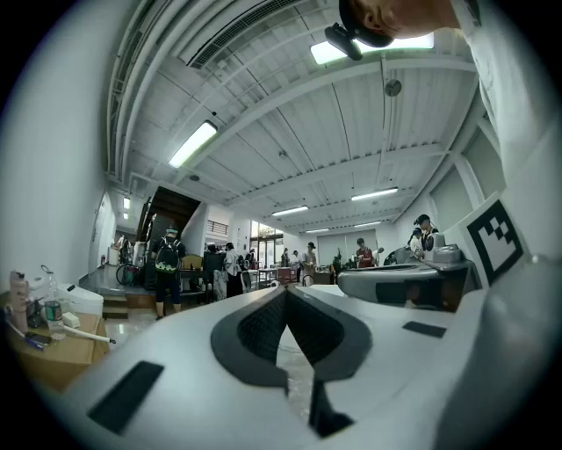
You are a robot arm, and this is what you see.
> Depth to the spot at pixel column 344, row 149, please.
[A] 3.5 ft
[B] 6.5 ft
[B] 6.5 ft
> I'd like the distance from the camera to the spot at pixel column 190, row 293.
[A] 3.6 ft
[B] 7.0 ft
[B] 7.0 ft
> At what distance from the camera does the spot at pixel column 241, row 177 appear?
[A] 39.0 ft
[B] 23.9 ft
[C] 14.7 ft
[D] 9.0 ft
[D] 9.0 ft
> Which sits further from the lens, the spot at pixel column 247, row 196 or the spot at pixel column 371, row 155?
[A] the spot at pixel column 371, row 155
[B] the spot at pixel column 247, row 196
[B] the spot at pixel column 247, row 196
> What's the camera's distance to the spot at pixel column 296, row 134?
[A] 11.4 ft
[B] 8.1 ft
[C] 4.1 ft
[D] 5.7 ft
[D] 5.7 ft
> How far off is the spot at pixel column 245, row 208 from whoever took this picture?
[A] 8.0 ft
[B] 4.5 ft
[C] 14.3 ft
[C] 14.3 ft
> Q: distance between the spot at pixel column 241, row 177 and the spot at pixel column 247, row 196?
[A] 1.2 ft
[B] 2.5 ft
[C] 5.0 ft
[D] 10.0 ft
[B] 2.5 ft
